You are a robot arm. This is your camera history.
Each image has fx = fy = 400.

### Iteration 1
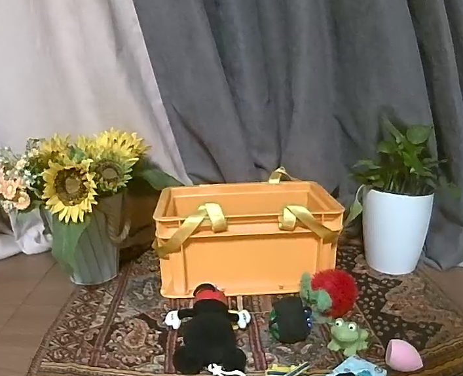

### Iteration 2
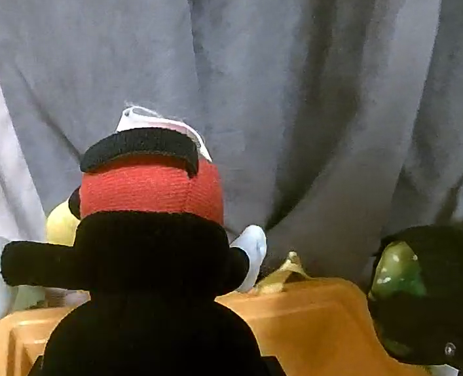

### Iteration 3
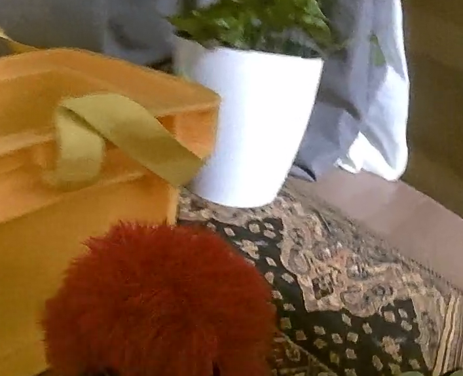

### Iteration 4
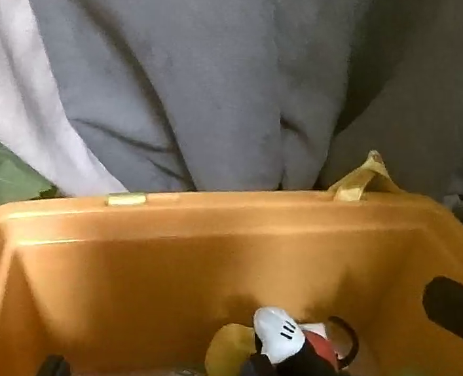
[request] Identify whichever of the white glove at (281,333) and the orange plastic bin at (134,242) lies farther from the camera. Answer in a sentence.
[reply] Measured from the camera, the farther of the white glove at (281,333) and the orange plastic bin at (134,242) is the orange plastic bin.
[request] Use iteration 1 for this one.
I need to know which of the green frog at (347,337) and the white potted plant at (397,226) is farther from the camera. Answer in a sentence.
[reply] For the green frog at (347,337) versus the white potted plant at (397,226), the deeper object is the white potted plant.
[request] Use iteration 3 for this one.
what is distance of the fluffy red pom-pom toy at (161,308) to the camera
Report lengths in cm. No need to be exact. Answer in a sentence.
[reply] The fluffy red pom-pom toy at (161,308) is at a depth of 10 cm.
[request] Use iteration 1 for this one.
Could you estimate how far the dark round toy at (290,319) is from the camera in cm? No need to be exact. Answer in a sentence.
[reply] The z-distance from the camera to the dark round toy at (290,319) is 50 cm.
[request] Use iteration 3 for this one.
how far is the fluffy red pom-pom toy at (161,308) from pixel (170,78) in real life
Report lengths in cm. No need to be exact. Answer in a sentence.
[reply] Going straight from pixel (170,78) to the fluffy red pom-pom toy at (161,308) covers 17 cm.
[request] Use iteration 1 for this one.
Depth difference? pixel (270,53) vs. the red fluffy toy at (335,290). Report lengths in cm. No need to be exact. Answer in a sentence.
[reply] The additional distance from the camera to pixel (270,53), beyond the red fluffy toy at (335,290), is 21 cm.
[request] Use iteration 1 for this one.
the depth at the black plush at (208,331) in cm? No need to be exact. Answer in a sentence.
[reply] The camera depth at the black plush at (208,331) is 46 cm.
